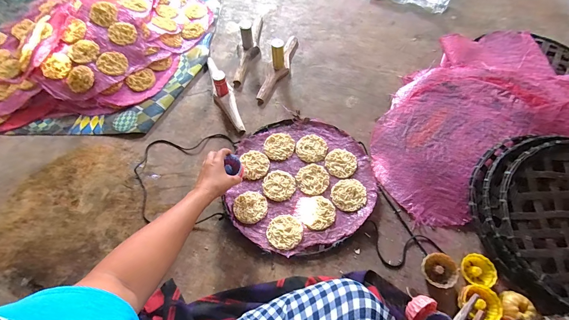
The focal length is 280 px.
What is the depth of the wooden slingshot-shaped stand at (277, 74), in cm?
81.0
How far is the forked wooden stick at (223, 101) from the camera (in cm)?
78.3
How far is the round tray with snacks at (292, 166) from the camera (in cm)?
67.0
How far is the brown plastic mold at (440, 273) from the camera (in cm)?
56.0
